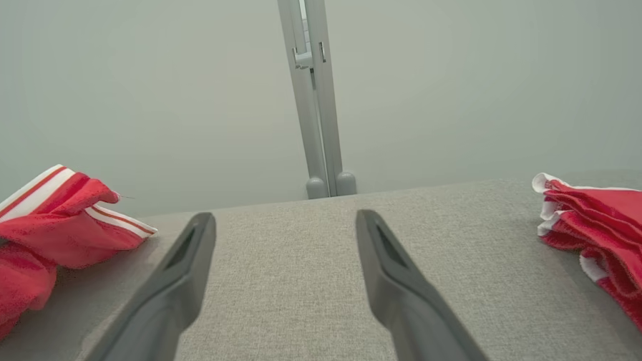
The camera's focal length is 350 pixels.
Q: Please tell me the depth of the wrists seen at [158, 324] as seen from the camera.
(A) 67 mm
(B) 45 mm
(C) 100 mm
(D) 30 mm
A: (A) 67 mm
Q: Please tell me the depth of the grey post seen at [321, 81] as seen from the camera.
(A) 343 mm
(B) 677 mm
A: (B) 677 mm
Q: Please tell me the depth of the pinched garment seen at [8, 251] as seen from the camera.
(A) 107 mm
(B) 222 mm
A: (B) 222 mm
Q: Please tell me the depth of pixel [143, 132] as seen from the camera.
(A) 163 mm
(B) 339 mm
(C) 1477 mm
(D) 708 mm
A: (D) 708 mm
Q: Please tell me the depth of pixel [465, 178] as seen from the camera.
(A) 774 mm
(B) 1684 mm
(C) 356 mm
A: (A) 774 mm
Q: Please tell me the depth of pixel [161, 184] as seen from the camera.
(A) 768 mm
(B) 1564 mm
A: (A) 768 mm
